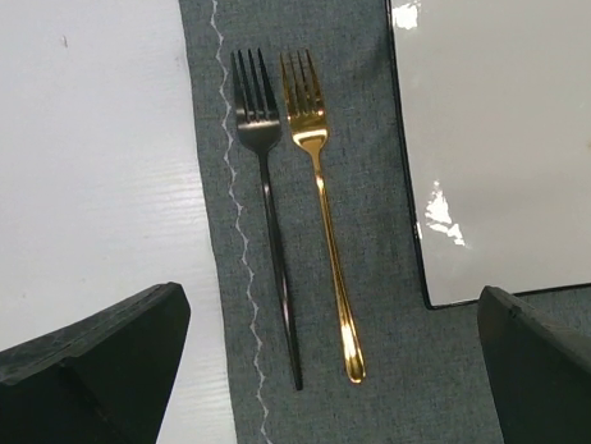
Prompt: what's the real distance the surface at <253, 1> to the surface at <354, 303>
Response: about 20.4 cm

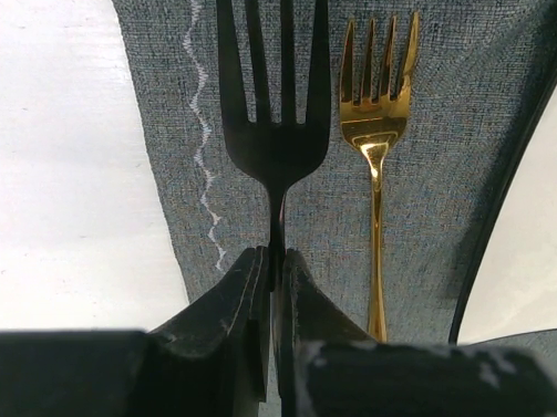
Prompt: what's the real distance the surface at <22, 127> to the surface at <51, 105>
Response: about 1.6 cm

